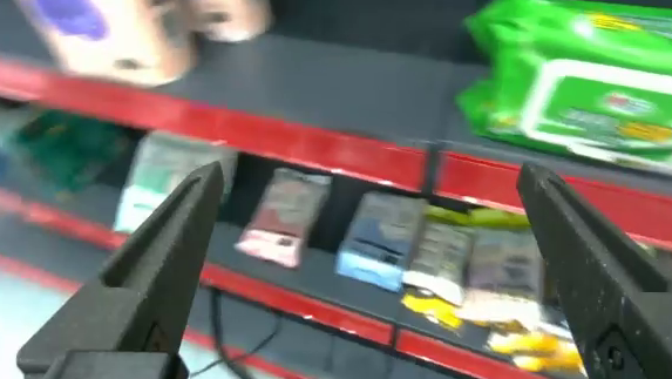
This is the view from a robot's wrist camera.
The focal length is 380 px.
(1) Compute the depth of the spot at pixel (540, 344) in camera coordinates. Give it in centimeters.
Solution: About 55.5 cm from the camera.
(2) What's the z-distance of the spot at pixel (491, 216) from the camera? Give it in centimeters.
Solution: Its depth is about 69.9 cm.
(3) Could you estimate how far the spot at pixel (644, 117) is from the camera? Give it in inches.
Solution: Approximately 9.9 in.
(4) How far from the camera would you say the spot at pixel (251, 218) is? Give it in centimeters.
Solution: Approximately 80.1 cm.
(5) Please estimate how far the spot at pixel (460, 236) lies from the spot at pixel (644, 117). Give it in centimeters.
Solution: I'd say 47.4 cm.
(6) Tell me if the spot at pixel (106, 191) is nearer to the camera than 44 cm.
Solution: no
